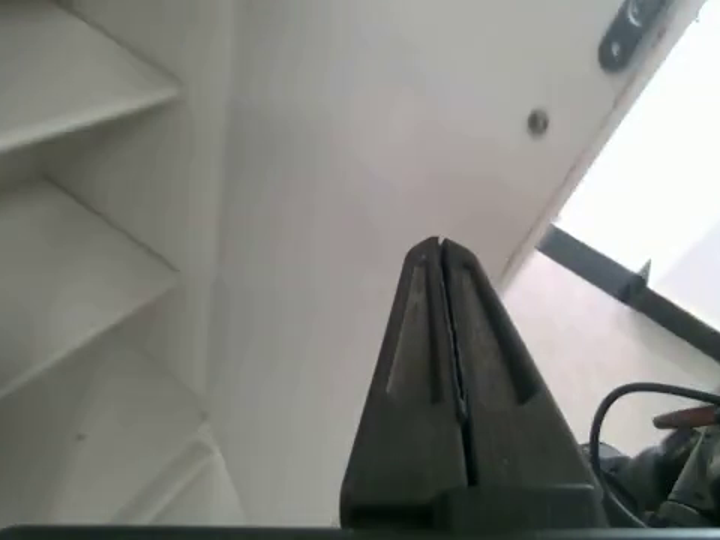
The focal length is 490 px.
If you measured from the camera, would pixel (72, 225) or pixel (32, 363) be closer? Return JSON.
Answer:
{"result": "pixel (32, 363)"}
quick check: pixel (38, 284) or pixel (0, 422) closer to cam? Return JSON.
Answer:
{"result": "pixel (38, 284)"}
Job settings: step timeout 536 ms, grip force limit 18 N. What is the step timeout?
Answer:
The step timeout is 536 ms.
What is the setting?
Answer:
Beside a white shelving unit
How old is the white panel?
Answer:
Can't tell from the photo
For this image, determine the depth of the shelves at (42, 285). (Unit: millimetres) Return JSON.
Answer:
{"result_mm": 543}
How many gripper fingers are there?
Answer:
There are two gripper fingers.
